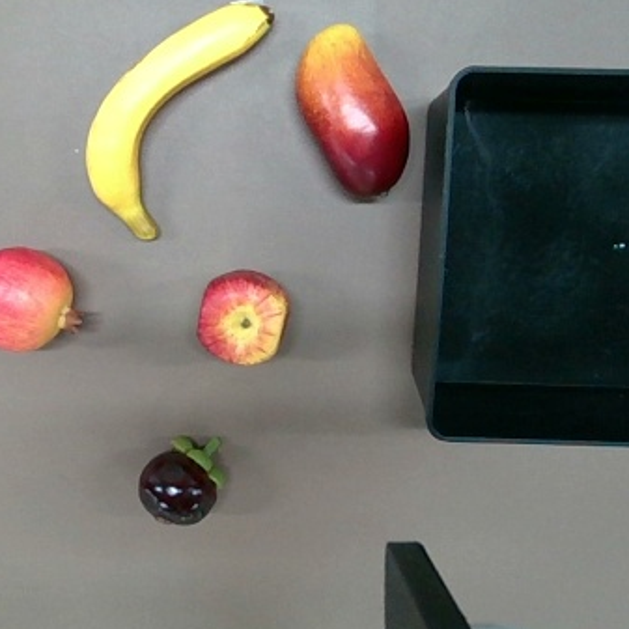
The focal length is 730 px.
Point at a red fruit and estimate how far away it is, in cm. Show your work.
Location: (19, 290)
Opposite edges: (4, 248), (32, 349)
Size in pixels = √((32 − 4)² + (349 − 248)²) = 105 px
Real size ≈ 7.5 cm
Depth = focal length × real size / size in pixels = 730 × 7.5 / 105 = 52.1 cm
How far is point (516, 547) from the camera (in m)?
0.595
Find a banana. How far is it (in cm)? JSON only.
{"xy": [230, 28], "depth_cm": 50.5}
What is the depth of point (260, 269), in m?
0.564
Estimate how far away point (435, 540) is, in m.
0.597
